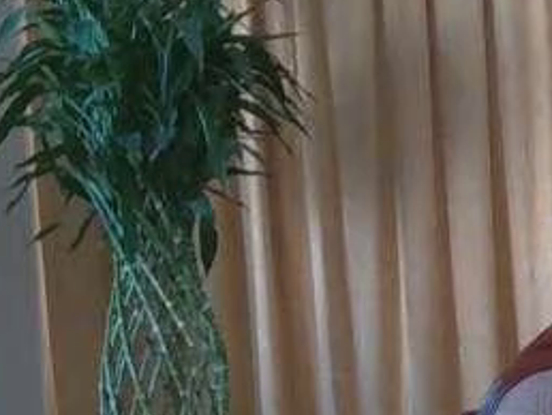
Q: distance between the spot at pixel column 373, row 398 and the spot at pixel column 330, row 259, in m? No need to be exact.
0.4 metres

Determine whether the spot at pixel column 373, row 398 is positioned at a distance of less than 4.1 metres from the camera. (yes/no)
yes

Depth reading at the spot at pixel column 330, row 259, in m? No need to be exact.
2.5 metres

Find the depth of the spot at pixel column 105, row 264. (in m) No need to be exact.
2.8 metres

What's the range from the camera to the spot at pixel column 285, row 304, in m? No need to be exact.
2.6 metres

